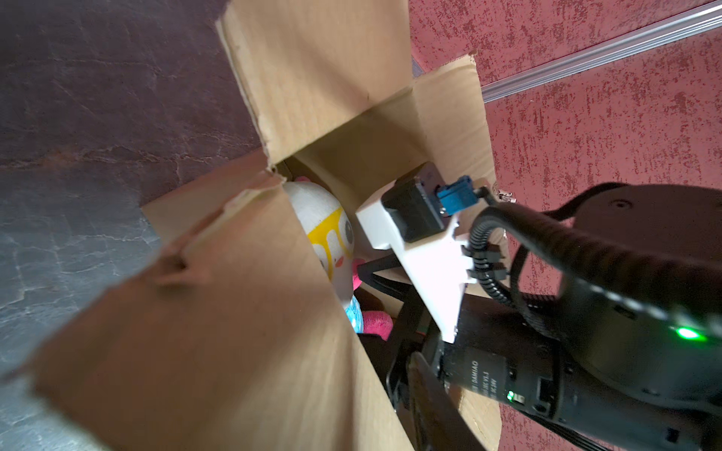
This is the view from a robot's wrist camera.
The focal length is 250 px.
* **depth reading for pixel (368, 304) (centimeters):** 33.0
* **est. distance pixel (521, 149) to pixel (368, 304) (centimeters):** 61.4
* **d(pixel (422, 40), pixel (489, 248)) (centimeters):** 56.9
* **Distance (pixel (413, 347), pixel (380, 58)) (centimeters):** 14.7
